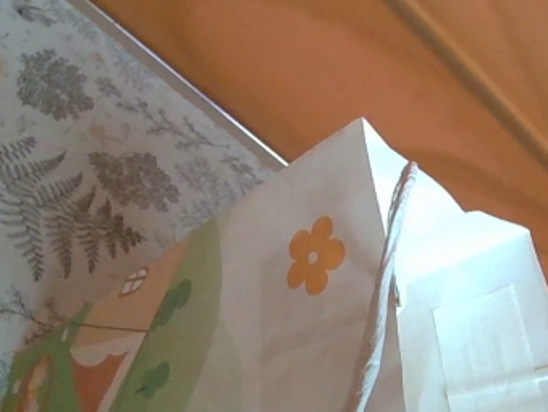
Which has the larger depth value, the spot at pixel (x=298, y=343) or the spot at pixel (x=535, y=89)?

spot at pixel (x=535, y=89)

